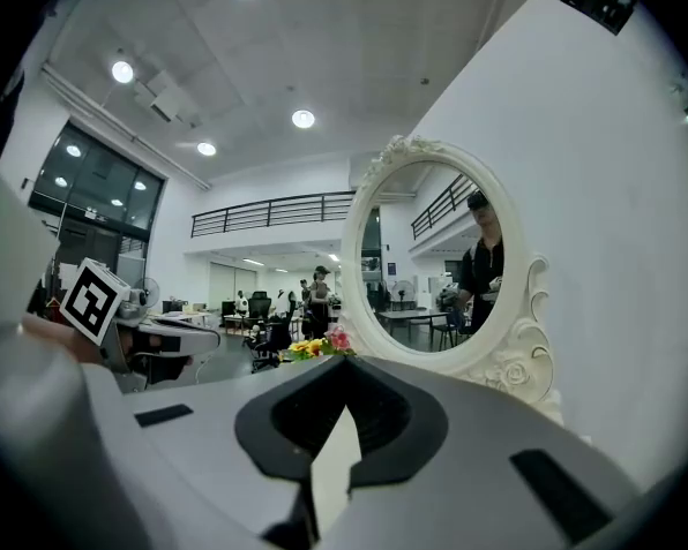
Report the depth value at the spot at 374,153. (Unit: metres)
Close to 4.33 metres.
please estimate depth for the spot at 333,362
(Unit: metres)
I'd estimate 0.10 metres.
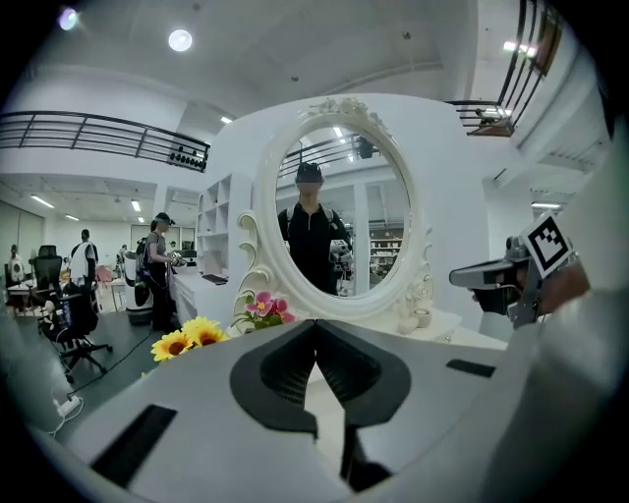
Report the depth value at the spot at 199,249. (Unit: metres)
Close to 1.76 metres.
please estimate depth for the spot at 327,300
(Unit: metres)
I'd estimate 0.36 metres.
